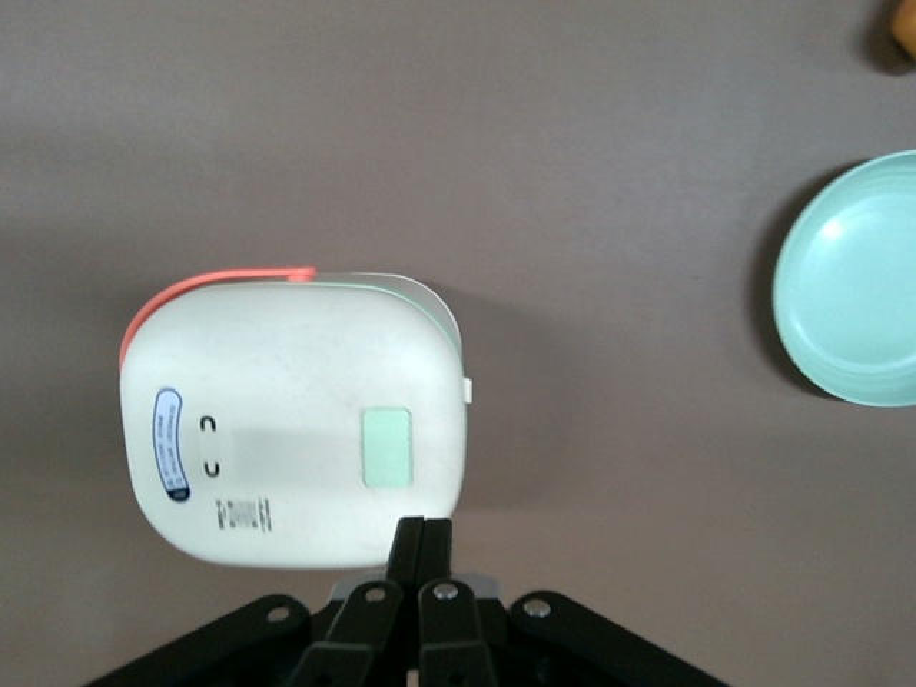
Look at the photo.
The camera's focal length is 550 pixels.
Question: what length is the pale green button at <387, 457>
Give it in cm.
Answer: 4.3 centimetres

Question: distance from camera to the green plate at <845, 285>, in cm?
Answer: 43.7 centimetres

Question: From this photo, how wide is the pale green button at <387, 457>, in cm?
Answer: 2.4 centimetres

Question: Depth estimate for the pale green button at <387, 457>, please. Give it in cm.
Answer: 28.8 centimetres

